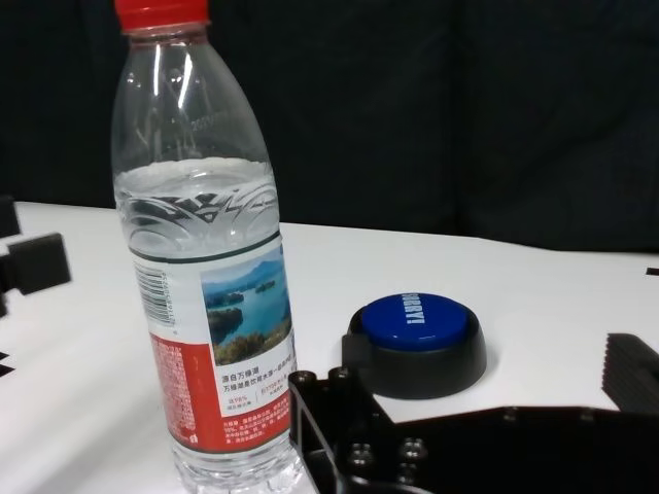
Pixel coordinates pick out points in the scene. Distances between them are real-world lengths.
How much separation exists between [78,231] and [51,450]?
423mm

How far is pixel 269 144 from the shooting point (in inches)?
25.30

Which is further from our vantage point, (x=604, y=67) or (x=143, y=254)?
(x=604, y=67)

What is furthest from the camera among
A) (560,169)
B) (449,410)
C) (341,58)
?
(341,58)

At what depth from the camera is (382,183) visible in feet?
2.054

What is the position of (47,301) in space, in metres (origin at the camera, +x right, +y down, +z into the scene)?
(-0.247, 0.039, 0.534)

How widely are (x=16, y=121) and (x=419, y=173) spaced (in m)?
0.480

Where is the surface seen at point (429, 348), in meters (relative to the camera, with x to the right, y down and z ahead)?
(0.051, 0.053, 0.353)

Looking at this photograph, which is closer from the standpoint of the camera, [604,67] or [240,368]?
[240,368]

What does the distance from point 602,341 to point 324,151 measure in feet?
1.079

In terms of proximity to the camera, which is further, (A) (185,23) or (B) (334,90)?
(B) (334,90)

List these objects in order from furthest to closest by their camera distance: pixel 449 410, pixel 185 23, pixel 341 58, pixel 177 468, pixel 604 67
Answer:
pixel 341 58 → pixel 604 67 → pixel 449 410 → pixel 177 468 → pixel 185 23

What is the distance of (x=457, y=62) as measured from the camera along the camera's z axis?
0.553 m

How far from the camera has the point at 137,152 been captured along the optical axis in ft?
0.743

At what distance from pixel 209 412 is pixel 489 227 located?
40.0 centimetres

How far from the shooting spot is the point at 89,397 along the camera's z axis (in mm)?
386

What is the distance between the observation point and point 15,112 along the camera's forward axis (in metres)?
0.732

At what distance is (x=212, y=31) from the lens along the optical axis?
0.602 metres

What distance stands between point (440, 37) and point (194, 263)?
1.306ft

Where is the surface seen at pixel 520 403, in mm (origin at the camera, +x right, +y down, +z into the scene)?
(101, 82, 348)

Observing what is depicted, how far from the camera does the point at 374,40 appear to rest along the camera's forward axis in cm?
56.3

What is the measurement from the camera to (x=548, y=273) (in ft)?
1.696

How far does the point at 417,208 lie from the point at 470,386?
0.952 feet
